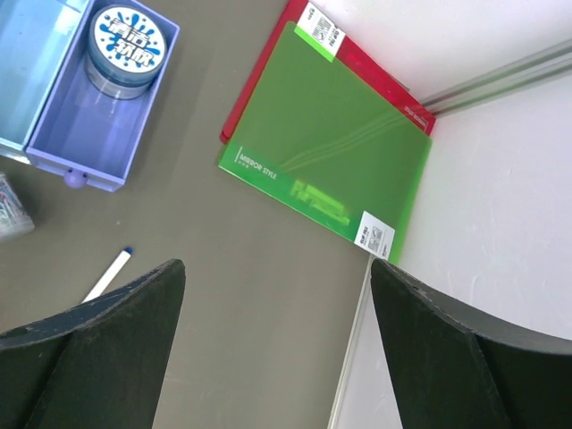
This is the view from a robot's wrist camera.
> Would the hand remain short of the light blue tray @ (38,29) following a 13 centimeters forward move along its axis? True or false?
True.
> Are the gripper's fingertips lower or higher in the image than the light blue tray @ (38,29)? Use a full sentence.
The gripper's fingertips are lower in the image.
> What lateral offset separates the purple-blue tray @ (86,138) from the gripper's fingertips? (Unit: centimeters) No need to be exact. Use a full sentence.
In the left-right direction, the purple-blue tray @ (86,138) is displaced from the claw by 20 centimeters to the left.
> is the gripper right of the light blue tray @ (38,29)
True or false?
True.
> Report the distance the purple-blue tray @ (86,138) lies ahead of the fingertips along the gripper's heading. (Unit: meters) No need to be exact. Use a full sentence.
Moving straight along its axis, the tool tip reaches the level of the purple-blue tray @ (86,138) after 0.21 meters.
